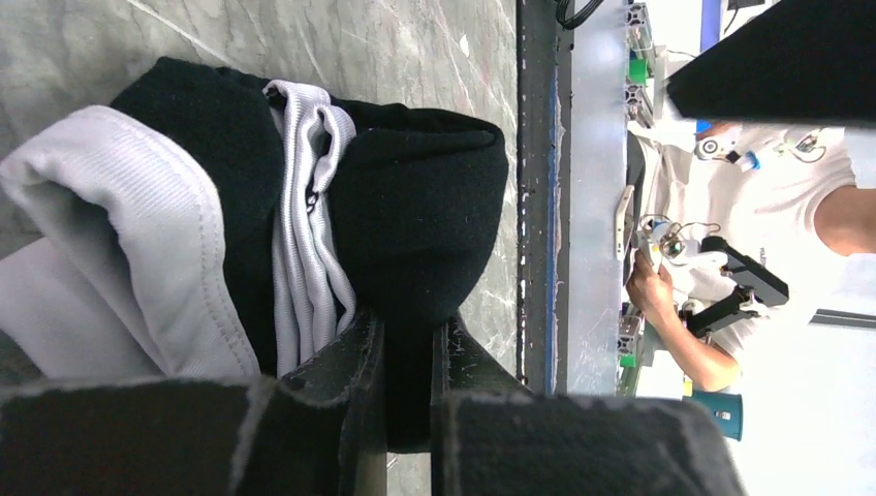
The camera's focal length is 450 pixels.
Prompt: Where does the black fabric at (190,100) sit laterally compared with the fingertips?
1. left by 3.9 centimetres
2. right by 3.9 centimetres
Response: 1

